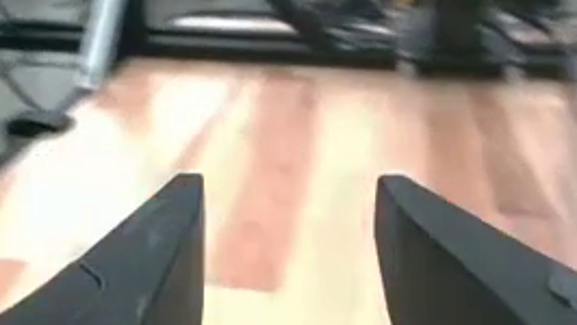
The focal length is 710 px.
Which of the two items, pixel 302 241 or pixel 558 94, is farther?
pixel 558 94

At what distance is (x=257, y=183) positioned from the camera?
1.730 feet

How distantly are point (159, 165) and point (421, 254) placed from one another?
47.4 centimetres

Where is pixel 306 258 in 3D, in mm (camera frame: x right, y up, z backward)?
(10, -58, -443)

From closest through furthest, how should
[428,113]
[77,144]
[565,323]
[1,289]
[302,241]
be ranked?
[565,323] → [1,289] → [302,241] → [77,144] → [428,113]

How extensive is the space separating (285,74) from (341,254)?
1.111ft

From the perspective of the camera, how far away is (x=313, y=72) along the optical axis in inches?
29.58

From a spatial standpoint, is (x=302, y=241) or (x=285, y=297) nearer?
(x=285, y=297)

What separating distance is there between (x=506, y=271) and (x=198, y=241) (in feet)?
0.12

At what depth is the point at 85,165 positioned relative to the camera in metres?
0.55

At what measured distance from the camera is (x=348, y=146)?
59.0 centimetres

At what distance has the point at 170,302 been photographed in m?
0.07

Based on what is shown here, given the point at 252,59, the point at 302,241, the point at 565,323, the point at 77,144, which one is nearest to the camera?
the point at 565,323

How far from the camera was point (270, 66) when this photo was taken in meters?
0.77

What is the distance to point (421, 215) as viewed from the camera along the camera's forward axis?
0.09m

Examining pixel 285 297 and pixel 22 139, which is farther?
pixel 22 139

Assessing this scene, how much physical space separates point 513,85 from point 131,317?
708mm

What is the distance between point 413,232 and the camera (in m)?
0.09

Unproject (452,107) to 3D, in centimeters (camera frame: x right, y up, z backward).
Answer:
(15.1, 5.3, -67.3)

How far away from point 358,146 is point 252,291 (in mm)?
213

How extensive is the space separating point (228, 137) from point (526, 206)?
0.785 feet

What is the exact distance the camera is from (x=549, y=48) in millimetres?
779

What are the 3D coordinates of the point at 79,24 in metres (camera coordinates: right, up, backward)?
(-0.257, 0.168, -0.835)
